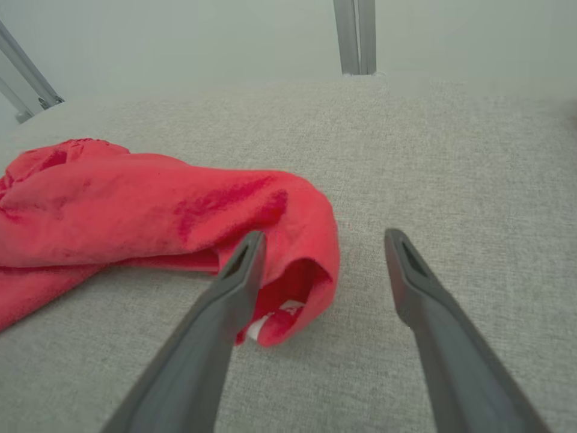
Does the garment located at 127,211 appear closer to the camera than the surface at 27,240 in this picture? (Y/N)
Y.

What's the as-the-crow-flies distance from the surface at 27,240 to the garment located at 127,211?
Looks like 0.077 m.

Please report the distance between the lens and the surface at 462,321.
It's 0.067 m away.

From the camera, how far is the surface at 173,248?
It's 0.156 m away.

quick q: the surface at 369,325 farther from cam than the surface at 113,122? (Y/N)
N.

